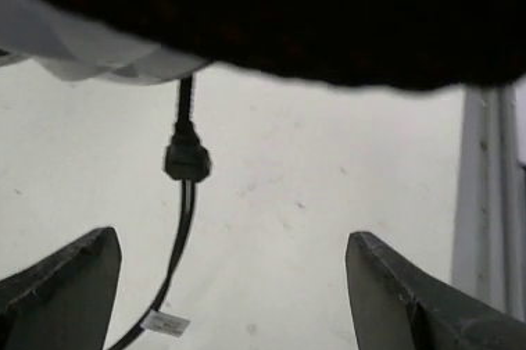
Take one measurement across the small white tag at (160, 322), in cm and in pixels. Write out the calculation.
Physical span ~ 2.2 cm
Endpoints: (144, 319), (185, 328)
Apparent span = sqrt((185 - 144)**2 + (328 - 319)**2) = 42 px
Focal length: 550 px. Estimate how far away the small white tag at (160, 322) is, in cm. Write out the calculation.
Distance from the camera = focal length * physical span / apparent span = 550 * 2.2 / 42 = 28.8 cm
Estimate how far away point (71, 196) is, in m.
0.338
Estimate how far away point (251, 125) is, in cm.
41.2
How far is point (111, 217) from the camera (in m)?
0.331
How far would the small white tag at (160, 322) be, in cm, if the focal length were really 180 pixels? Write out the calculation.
Distance from the camera = focal length * physical span / apparent span = 180 * 2.2 / 42 = 9.4 cm
